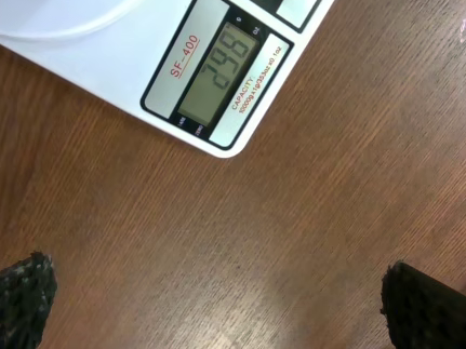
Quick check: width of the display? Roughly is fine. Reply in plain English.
Width-wise, the display comes in at 0.02 metres.
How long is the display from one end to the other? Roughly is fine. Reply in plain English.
In real life, the display is about 0.05 metres long.
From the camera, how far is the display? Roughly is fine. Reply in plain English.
The display has a depth from the camera of 0.18 metres.
